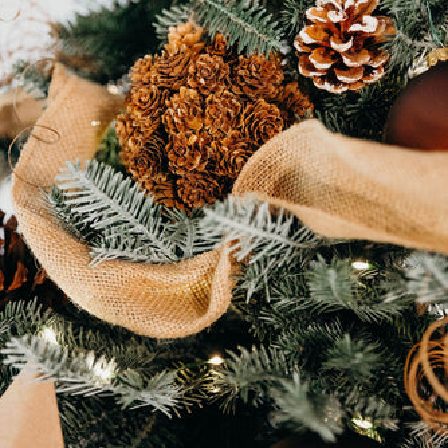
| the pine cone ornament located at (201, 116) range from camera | 42.5 cm |
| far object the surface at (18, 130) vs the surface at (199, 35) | the surface at (18, 130) |
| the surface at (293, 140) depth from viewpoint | 37.5 cm |
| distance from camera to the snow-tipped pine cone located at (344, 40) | 42.0 cm |
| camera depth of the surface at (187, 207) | 43.9 cm |
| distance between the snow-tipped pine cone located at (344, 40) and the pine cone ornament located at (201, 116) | 9.4 cm |
